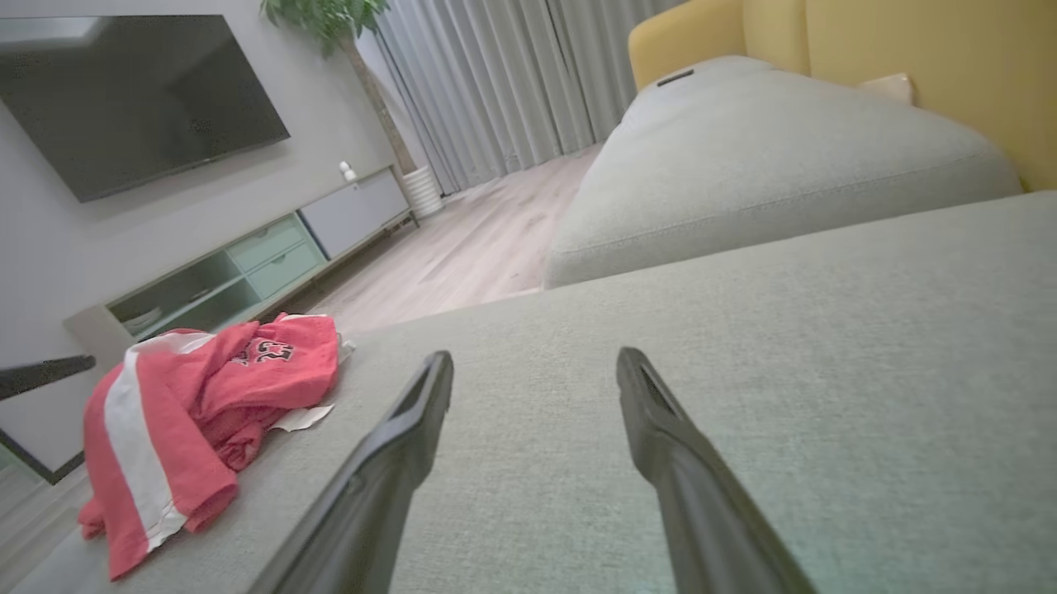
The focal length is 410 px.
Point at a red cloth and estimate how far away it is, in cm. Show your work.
Location: (185, 407)
Edges: (123, 362), (243, 468)
Apparent size = sqrt((243 - 123)^2 + (468 - 362)^2) = 160 px
Actual size: about 11.8 cm
Depth = focal length * actual size / apparent size = 410 * 11.8 / 160 = 30.2 cm
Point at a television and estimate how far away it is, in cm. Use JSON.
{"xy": [137, 101], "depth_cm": 181.1}
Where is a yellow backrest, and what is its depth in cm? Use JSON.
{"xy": [970, 46], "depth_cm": 46.4}
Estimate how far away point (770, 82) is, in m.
0.935
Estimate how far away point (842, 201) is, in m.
0.440
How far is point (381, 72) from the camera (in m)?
3.442
